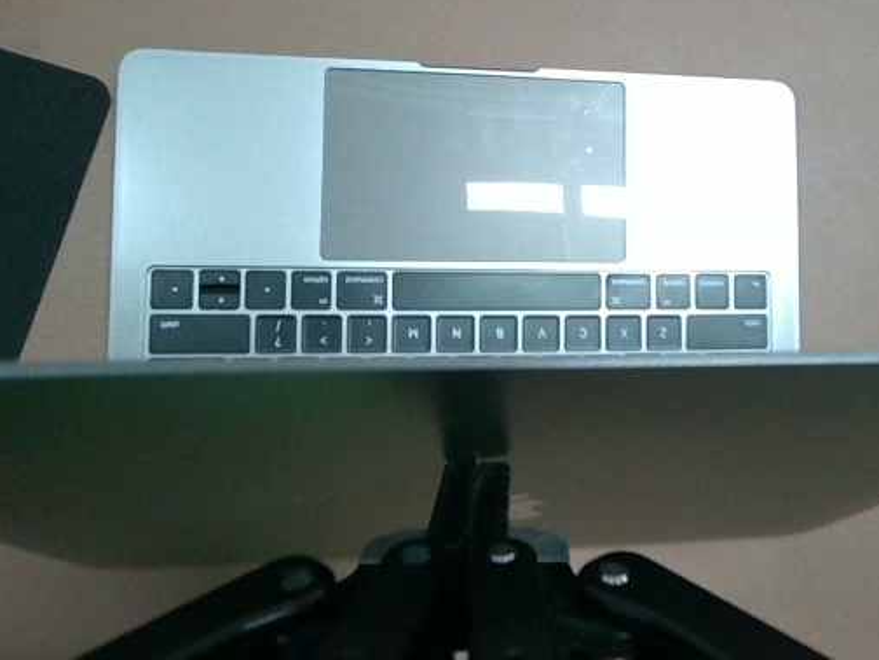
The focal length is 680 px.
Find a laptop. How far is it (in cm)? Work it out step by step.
Location: (318, 206)
Endpoints: (116, 204), (796, 214)
Apparent size = sqrt((796 - 116)^2 + (214 - 204)^2) = 680 px
Real size ≈ 30.2 cm
Distance = focal length * real size / apparent size = 680 * 30.2 / 680 = 30.2 cm
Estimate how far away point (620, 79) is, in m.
0.316
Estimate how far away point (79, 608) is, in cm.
27.1
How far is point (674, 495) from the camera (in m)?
0.218
